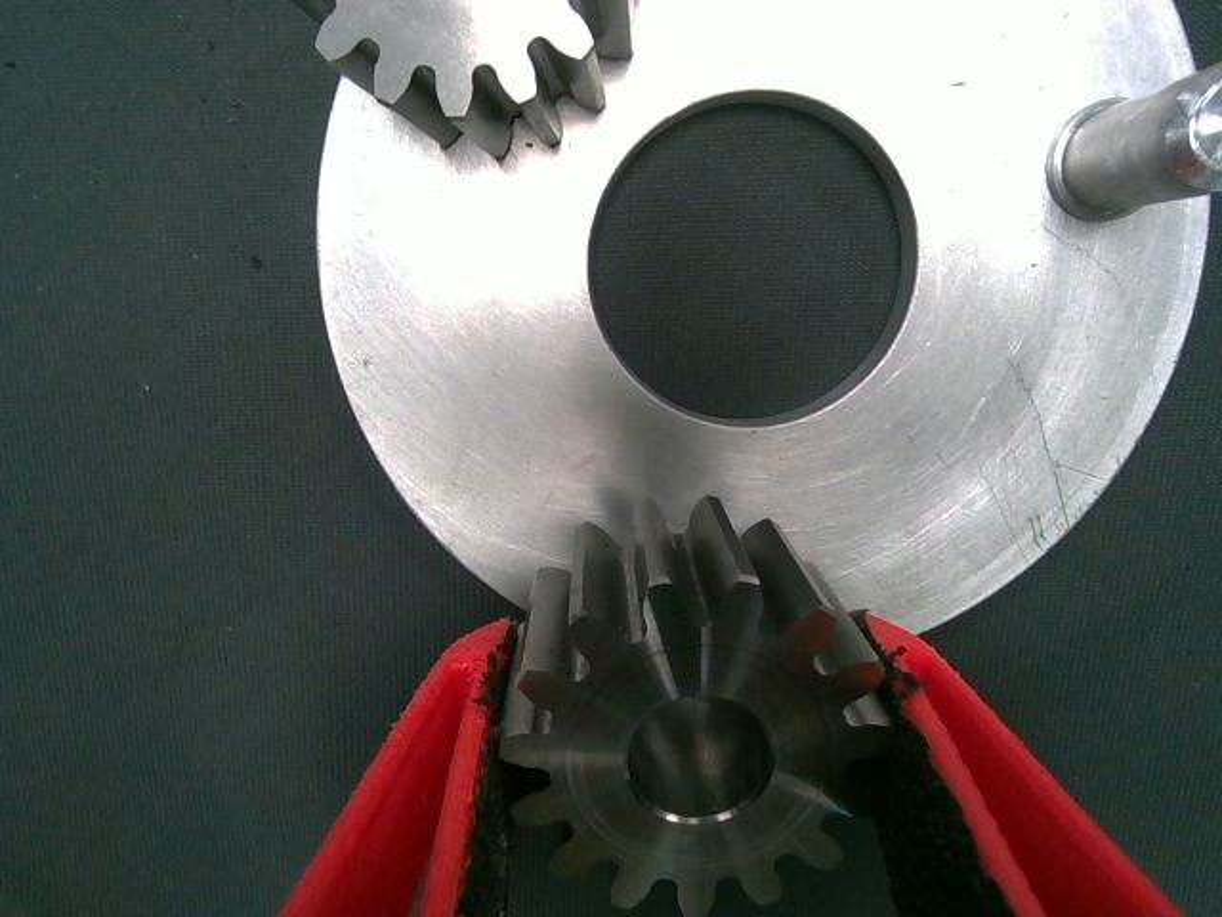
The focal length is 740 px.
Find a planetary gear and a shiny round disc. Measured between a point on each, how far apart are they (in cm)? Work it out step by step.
Planetary gear: pixel (697, 755), depth ≈ 7.9 cm
Shiny round disc: pixel (480, 402), depth ≈ 12.2 cm
Offset in the image plane ≈ 5.2 cm
Depth offset = 12.2 − 7.9 = 4.3 cm
Total distance = √(offset in the image plane² + depth offset²) = √(5.2² + 4.3²) = 6.7 cm
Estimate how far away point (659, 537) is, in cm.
8.7
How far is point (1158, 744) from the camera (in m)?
0.137
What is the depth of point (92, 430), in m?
0.130
